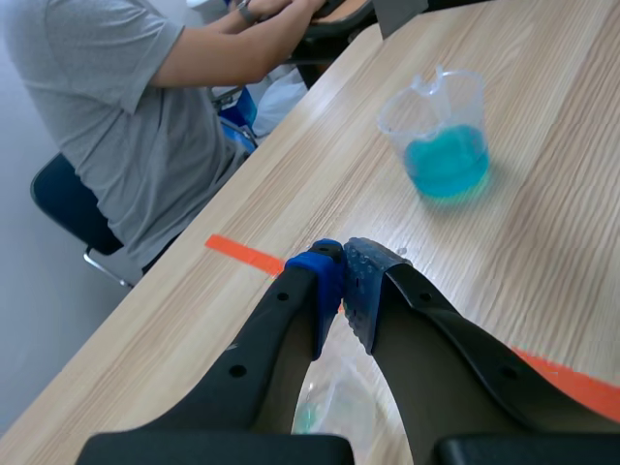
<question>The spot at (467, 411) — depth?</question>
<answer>68 millimeters</answer>
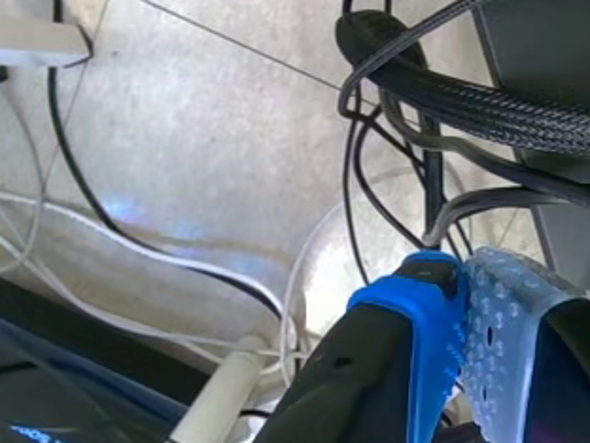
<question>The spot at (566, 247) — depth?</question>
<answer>251 millimeters</answer>
